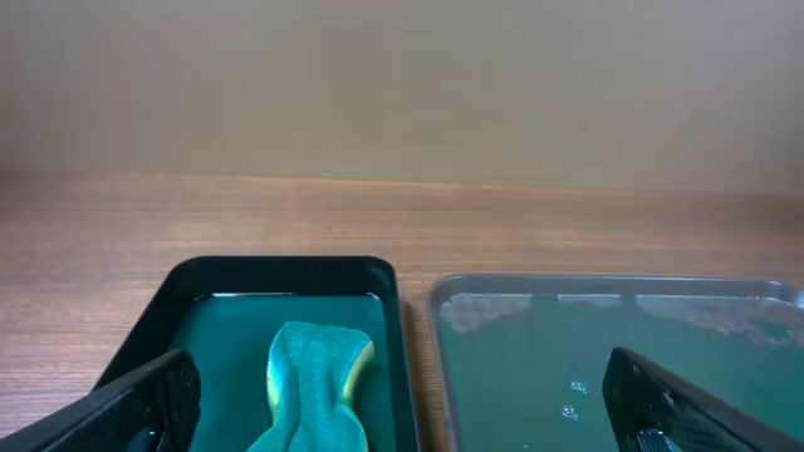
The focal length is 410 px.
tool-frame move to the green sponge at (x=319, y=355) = left by 2 inches, down by 5 inches and forward by 5 inches
